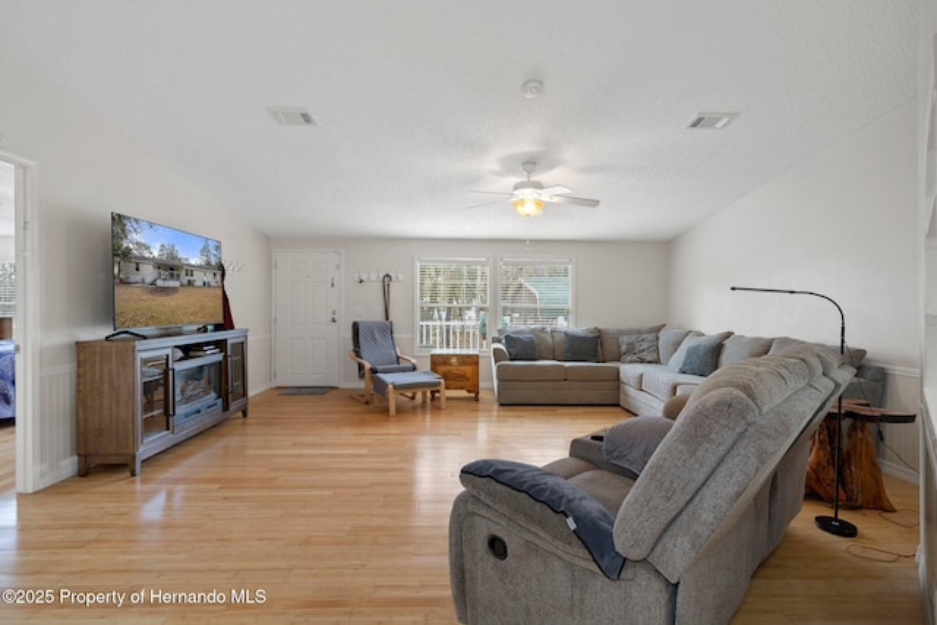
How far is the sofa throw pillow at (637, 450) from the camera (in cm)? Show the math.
Opposite edges: (664, 417), (627, 472)
Real span ≈ 29.1 cm
Apparent span = √((664 - 627)² + (472 - 417)²) = 66 px
Focal length ≈ 420 px
Depth = focal length × real span / apparent span = 420 × 29.1 / 66 = 185.2 cm
